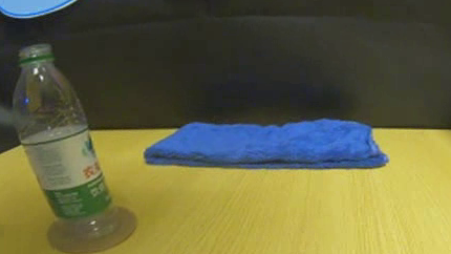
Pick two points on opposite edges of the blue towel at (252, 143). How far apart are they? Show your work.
Physical size ≈ 35.1 cm
Edge pixels: (156, 143), (374, 143)
Size in the image = 374 − 156 = 218 px
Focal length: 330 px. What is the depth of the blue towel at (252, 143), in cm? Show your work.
Depth = focal length × physical size ÷ size in the image = 330 × 35.1 ÷ 218 = 53.1 cm
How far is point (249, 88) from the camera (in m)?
0.604
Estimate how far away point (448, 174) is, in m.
0.415
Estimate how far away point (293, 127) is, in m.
0.591
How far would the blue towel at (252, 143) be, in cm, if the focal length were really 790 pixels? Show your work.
Depth = focal length × physical size ÷ size in the image = 790 × 35.1 ÷ 218 = 127.2 cm
